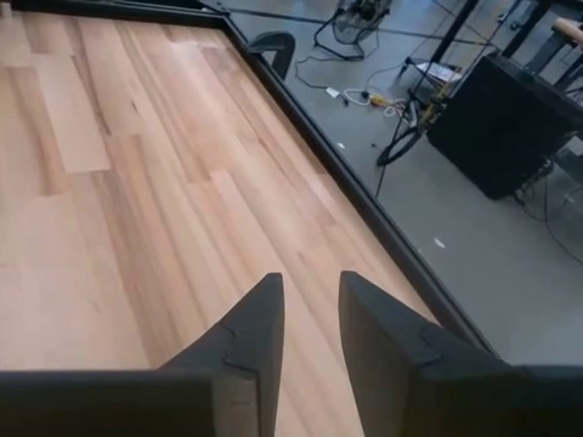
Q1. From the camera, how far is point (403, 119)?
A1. I'd say 2559 millimeters.

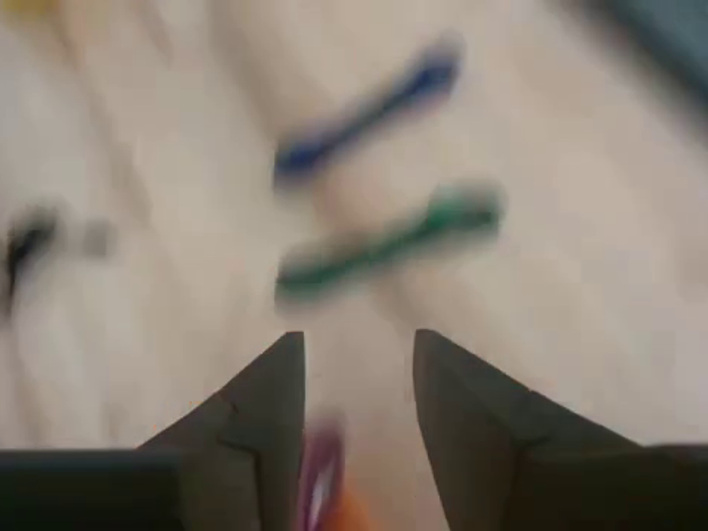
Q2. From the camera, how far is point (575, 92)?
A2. I'd say 375 millimeters.

